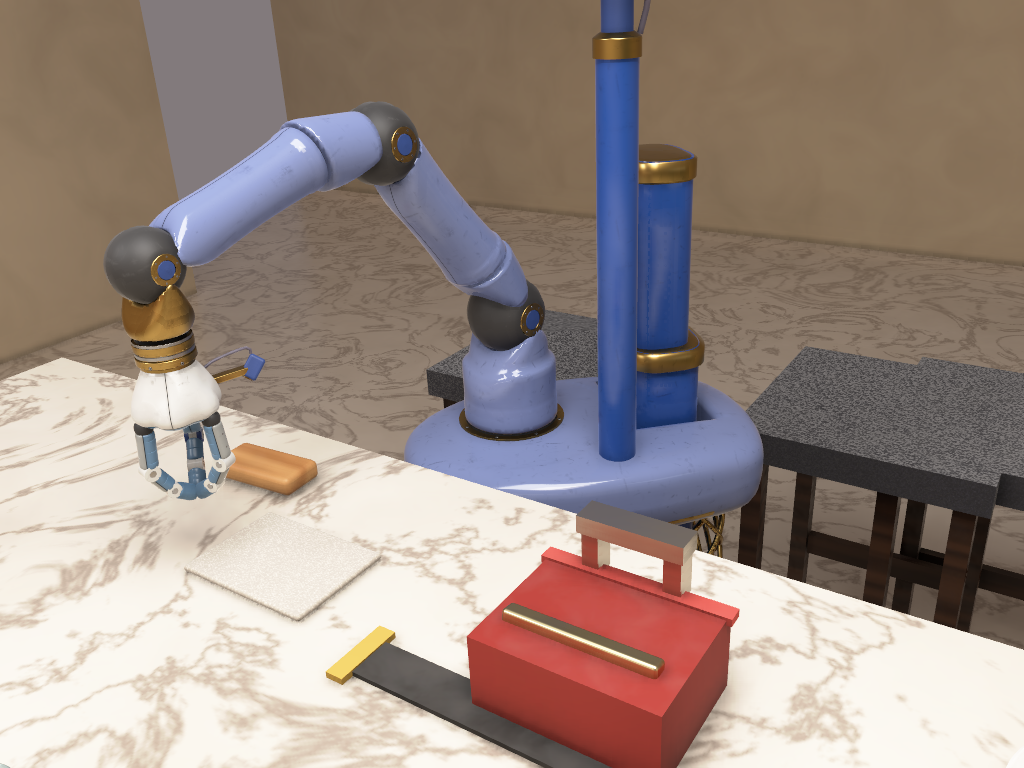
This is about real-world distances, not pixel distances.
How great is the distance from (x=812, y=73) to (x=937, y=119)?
677mm

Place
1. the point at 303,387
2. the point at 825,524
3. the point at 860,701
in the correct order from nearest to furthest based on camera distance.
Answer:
1. the point at 860,701
2. the point at 825,524
3. the point at 303,387

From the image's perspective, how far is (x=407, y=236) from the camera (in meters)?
5.741

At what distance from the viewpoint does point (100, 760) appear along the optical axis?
0.777 metres

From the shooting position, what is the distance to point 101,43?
4.188m

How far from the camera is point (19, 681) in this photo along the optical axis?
871mm

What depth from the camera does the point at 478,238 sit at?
119.4 cm

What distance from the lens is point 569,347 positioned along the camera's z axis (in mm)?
2070

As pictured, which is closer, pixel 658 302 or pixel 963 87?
pixel 658 302

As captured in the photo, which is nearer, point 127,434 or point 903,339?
point 127,434

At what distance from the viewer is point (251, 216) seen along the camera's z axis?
934mm

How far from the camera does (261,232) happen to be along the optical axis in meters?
6.004

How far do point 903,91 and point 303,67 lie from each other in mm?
4228

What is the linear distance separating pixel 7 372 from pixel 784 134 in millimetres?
4060

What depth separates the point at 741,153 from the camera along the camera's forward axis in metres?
5.234

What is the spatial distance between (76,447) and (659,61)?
184.13 inches

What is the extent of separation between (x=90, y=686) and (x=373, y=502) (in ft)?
1.248

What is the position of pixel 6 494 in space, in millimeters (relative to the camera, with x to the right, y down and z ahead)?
(-658, 144, 1198)

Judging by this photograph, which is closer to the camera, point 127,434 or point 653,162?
point 653,162

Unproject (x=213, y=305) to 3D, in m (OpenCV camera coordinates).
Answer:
(-1.521, -0.400, 4.689)

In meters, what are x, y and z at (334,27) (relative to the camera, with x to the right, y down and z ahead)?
(-1.258, -2.526, 6.522)

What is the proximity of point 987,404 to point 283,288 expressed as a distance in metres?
3.847

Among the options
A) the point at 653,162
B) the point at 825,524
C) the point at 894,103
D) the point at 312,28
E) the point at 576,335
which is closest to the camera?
the point at 653,162
